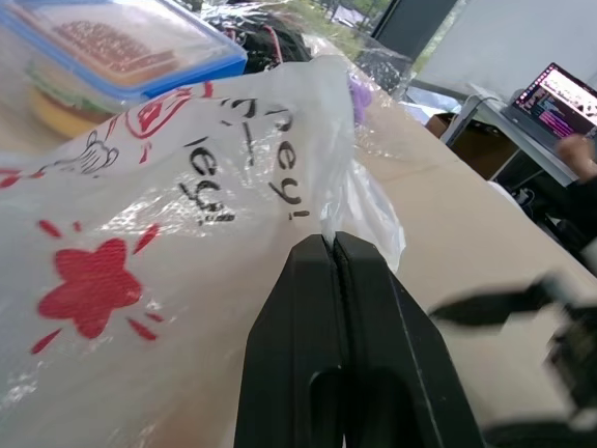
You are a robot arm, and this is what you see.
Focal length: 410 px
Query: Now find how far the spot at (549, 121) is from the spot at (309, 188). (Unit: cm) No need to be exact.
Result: 155 cm
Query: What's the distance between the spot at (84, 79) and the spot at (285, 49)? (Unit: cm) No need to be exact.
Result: 28 cm
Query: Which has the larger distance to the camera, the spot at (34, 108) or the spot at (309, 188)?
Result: The spot at (34, 108)
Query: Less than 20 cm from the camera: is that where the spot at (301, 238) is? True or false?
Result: True
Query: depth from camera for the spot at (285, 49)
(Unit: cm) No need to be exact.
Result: 47 cm
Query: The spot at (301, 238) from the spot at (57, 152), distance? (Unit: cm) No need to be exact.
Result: 11 cm
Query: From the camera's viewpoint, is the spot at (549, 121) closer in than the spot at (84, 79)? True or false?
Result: False
